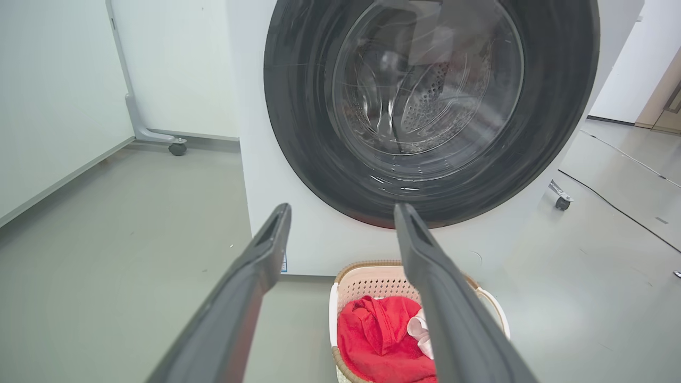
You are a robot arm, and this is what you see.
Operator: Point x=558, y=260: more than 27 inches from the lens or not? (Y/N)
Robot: Y
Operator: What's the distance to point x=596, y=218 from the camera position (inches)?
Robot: It's roughly 45.0 inches from the lens.
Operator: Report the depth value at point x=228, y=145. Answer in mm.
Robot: Point x=228, y=145 sits about 1303 millimetres away.
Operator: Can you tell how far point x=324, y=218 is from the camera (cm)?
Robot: About 55.7 centimetres.
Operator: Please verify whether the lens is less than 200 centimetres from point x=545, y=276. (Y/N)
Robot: Y
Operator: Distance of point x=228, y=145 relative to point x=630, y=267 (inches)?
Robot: About 69.2 inches.
